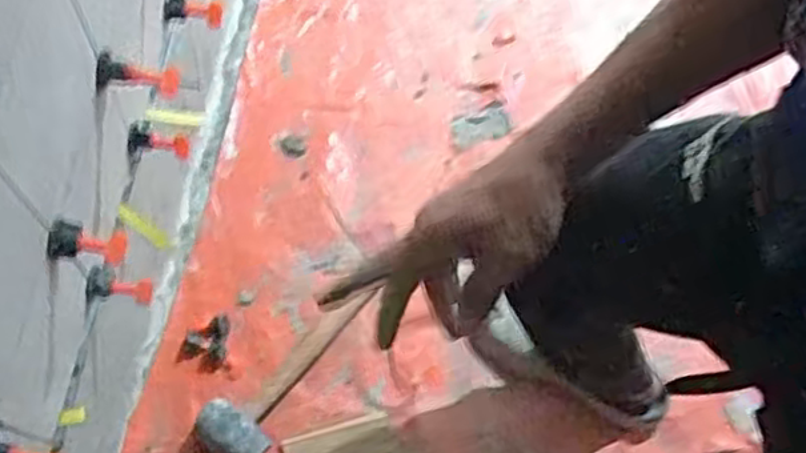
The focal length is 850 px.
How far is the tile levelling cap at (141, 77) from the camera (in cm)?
71.9
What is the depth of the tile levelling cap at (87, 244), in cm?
68.4
